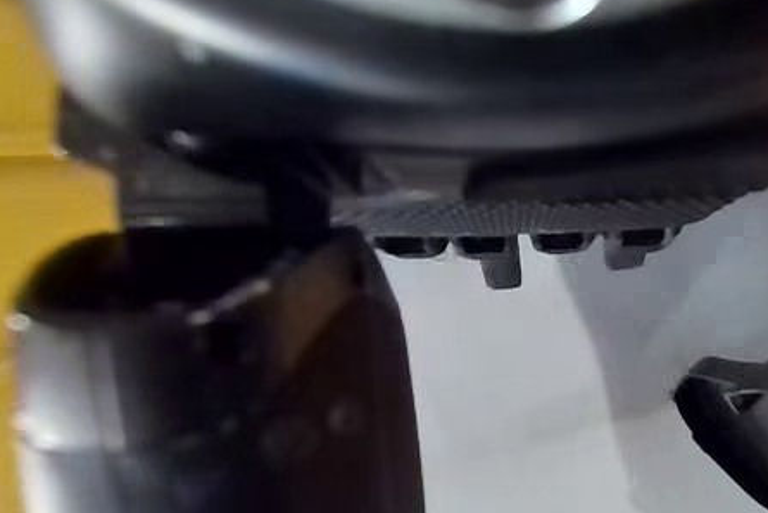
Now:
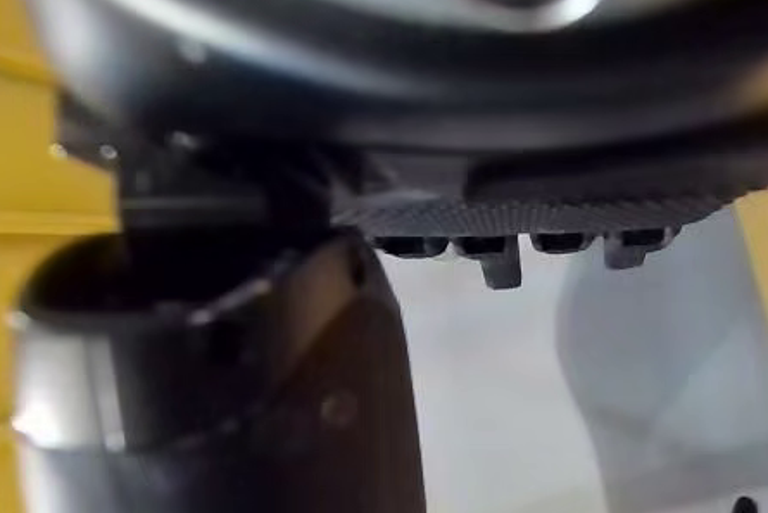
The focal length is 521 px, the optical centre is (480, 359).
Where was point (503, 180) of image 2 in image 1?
on the gripper
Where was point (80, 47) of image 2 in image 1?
on the gripper
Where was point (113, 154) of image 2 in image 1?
on the gripper
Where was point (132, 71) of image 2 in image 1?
on the gripper
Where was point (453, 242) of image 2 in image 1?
on the gripper
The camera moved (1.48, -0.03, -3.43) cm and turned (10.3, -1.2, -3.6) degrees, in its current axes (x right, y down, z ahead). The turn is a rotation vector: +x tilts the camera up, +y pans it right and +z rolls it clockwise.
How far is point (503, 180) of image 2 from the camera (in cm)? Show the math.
In image 1: it moves with the camera, so can't triangulate
Depth by eye: about 6.1 cm
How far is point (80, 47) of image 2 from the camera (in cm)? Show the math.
In image 1: it moves with the camera, so can't triangulate
Depth by eye: about 4.9 cm
